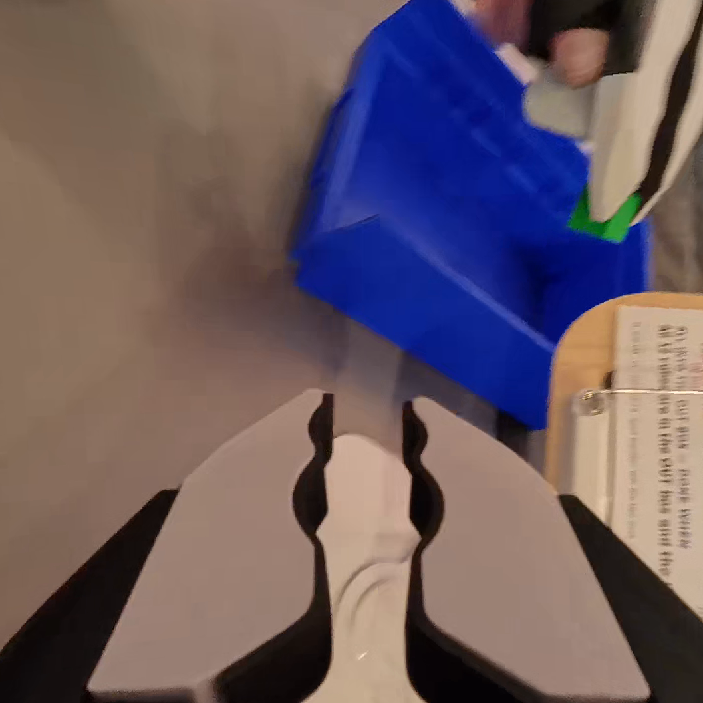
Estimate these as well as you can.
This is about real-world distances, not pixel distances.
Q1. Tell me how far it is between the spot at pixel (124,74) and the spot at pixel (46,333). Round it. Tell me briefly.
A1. Around 7 inches, point to point.

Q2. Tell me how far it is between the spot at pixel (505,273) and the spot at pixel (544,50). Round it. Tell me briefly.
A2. Around 11 inches, point to point.

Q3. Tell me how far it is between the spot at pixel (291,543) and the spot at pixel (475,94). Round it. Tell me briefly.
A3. Around 18 inches, point to point.

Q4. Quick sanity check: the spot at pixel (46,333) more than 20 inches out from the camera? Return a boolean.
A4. false

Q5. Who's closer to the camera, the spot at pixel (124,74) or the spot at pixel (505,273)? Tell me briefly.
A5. The spot at pixel (124,74) is in front.

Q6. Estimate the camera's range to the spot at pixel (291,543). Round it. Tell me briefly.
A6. About 3 inches from the camera.

